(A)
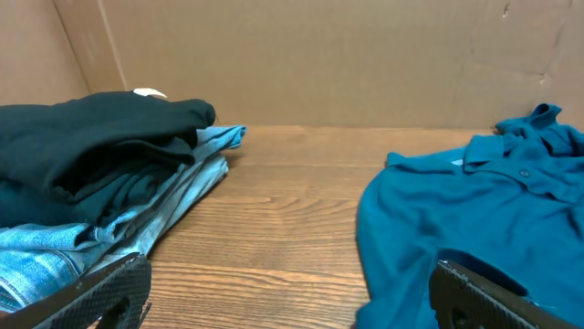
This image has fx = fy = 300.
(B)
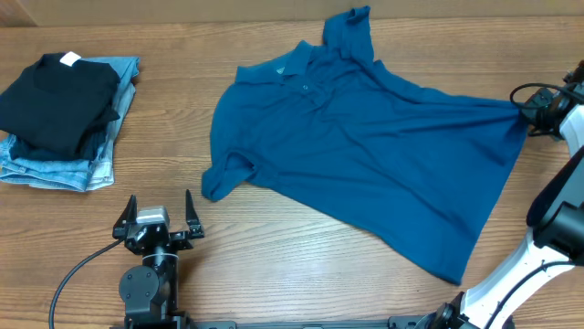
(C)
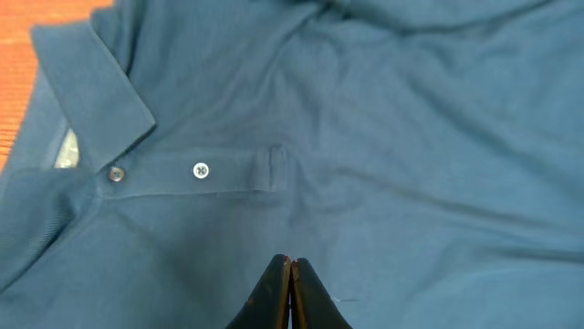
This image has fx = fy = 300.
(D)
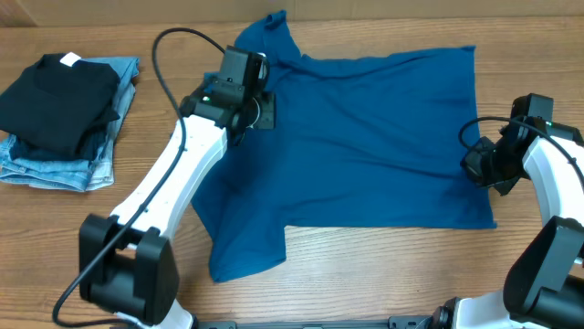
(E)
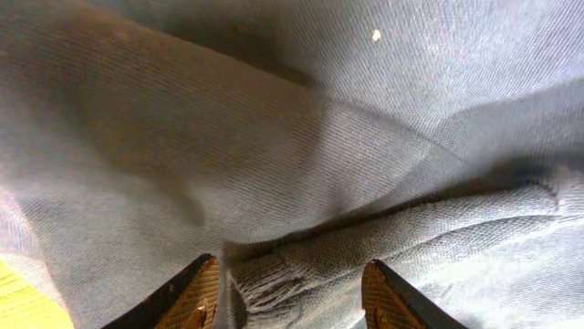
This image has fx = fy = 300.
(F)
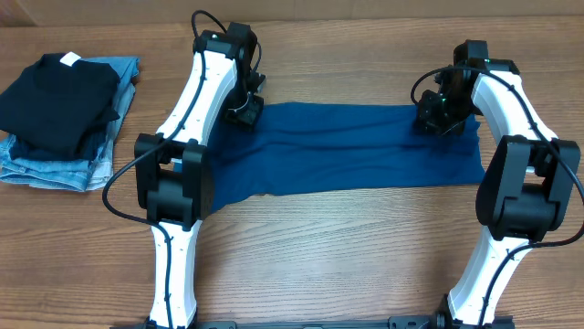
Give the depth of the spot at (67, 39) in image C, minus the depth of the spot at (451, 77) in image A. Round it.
-31cm
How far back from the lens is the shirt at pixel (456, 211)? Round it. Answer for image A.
37cm
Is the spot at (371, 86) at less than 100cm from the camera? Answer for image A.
yes
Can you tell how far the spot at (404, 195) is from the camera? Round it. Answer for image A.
40cm
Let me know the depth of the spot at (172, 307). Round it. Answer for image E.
6cm
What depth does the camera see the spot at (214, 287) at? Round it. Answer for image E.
9cm
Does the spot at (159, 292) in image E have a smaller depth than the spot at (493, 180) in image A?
yes
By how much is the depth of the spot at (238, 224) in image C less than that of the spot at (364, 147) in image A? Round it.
29cm
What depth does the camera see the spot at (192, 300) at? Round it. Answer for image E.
7cm
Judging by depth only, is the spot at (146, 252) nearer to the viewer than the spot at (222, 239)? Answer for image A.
yes
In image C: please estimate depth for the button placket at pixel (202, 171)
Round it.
24cm
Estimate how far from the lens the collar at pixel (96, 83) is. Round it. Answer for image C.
23cm
